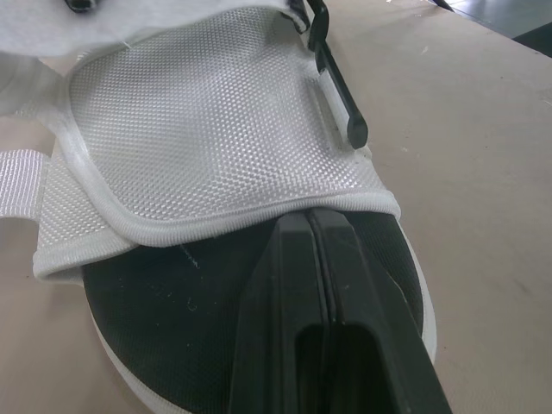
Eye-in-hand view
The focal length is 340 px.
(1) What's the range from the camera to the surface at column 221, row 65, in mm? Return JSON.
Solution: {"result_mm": 118}
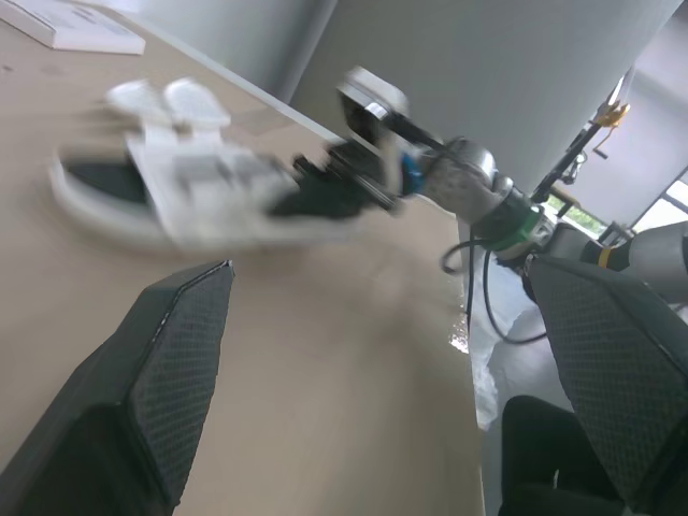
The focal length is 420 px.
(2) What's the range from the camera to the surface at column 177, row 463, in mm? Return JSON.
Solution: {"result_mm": 69}
